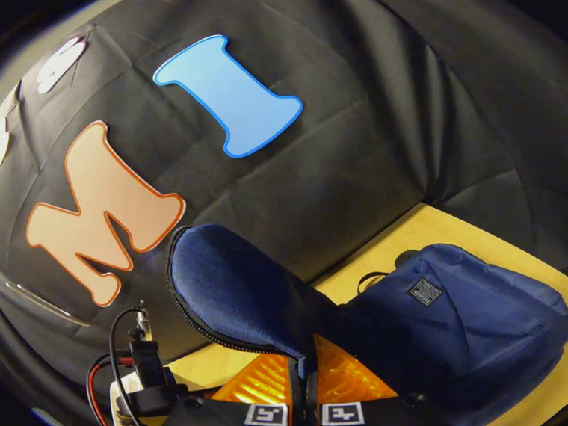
[INFO] the spot at pixel [296, 101] vs the spot at pixel [360, 223] nearer: the spot at pixel [296, 101]
[INFO] depth to the spot at pixel [474, 157]: 39.3 centimetres
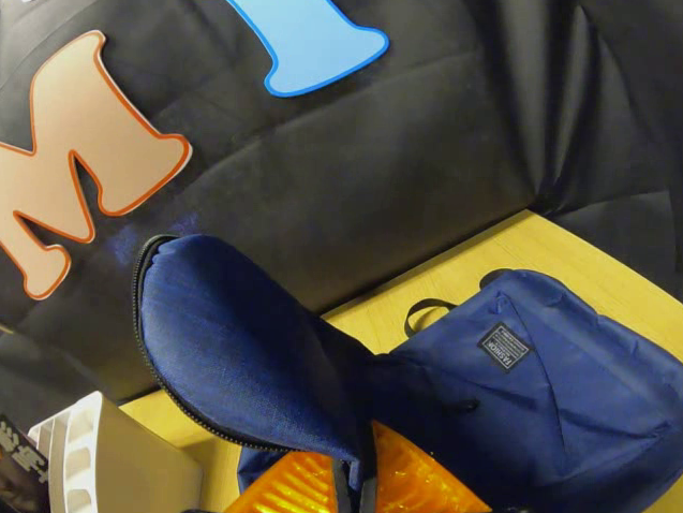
[INFO] the spot at pixel [338, 416] vs the spot at pixel [418, 509] nearer: the spot at pixel [418, 509]
[INFO] depth to the spot at pixel [519, 123]: 38.5 centimetres
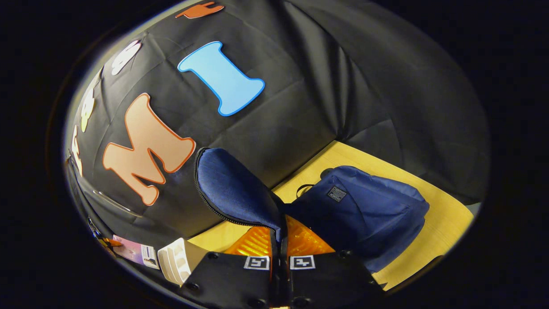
[INFO] the spot at pixel [229, 213] vs the spot at pixel [283, 55] nearer: the spot at pixel [229, 213]
[INFO] depth to the spot at pixel [207, 145]: 36.2 centimetres
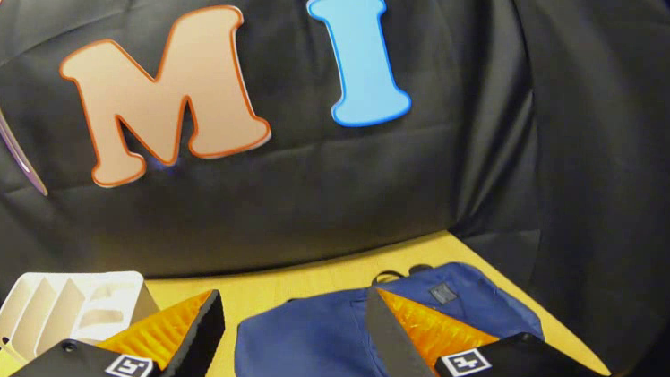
[INFO] the spot at pixel [262, 178] vs the spot at pixel [313, 235] nearer: the spot at pixel [262, 178]
[INFO] depth to the spot at pixel [442, 56]: 49.9 centimetres
